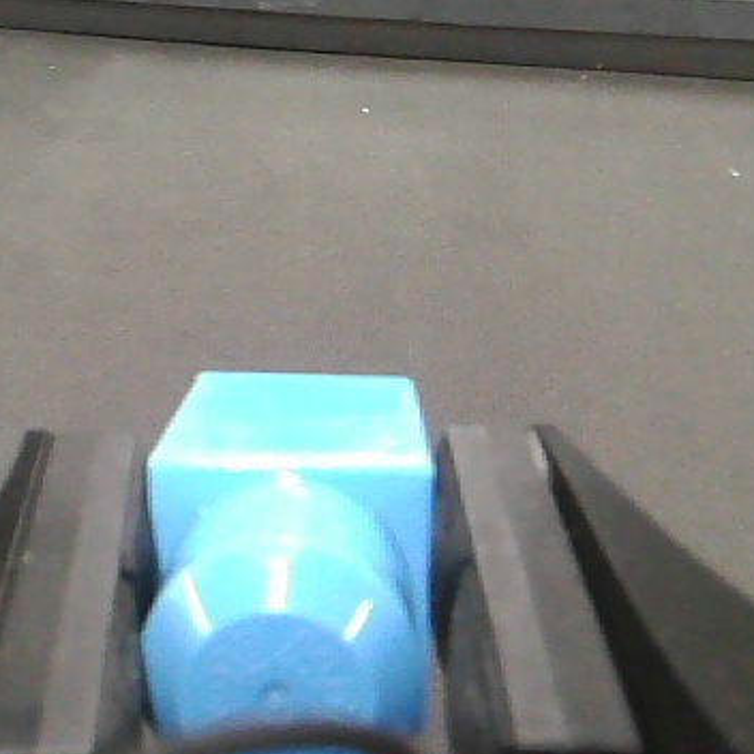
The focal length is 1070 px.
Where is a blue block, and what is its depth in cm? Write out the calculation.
Pixel: (290, 480)
Edges: (157, 552), (429, 559)
Apparent size = sqrt((429 - 157)^2 + (559 - 552)^2) = 272 px
Real size ≈ 2.7 cm
Distance = focal length * real size / apparent size = 1070 * 2.7 / 272 = 10.6 cm
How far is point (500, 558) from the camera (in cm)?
9.3
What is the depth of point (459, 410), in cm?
61.9
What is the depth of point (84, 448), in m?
0.11
